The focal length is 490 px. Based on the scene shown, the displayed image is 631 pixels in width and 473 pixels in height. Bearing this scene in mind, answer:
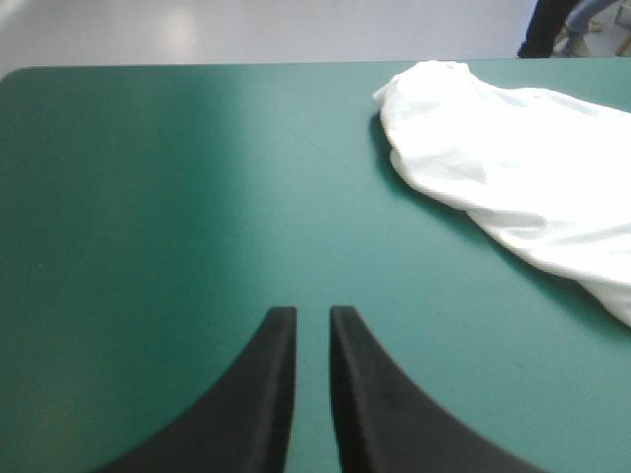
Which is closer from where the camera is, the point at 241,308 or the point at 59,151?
the point at 241,308

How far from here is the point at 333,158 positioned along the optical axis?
51.2 cm

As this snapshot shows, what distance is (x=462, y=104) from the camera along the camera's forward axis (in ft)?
1.875

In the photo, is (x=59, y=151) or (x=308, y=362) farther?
(x=59, y=151)

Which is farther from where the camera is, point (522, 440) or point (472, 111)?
point (472, 111)

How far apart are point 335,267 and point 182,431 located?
32.0cm

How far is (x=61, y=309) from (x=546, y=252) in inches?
14.41

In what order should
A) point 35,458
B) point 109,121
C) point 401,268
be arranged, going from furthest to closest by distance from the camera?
point 109,121, point 401,268, point 35,458

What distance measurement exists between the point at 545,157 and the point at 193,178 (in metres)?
0.352

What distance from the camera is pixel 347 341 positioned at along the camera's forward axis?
0.316 ft

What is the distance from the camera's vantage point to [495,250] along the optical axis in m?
0.406

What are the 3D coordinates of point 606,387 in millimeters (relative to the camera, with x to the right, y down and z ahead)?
(187, 111, 311)

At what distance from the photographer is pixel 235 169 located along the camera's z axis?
48.9cm

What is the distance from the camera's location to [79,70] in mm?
681

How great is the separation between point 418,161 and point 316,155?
0.106 metres

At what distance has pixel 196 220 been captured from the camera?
425mm

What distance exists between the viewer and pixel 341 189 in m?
0.468

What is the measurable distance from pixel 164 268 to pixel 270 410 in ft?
1.065

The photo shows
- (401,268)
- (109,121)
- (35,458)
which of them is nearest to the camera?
(35,458)

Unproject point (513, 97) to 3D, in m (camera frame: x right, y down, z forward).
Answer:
(0.247, -0.141, 0.602)

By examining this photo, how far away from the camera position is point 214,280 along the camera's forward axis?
37.0cm

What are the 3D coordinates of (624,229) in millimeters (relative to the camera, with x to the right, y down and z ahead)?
(260, 14, 409)

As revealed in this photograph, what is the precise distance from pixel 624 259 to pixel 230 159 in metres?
0.361
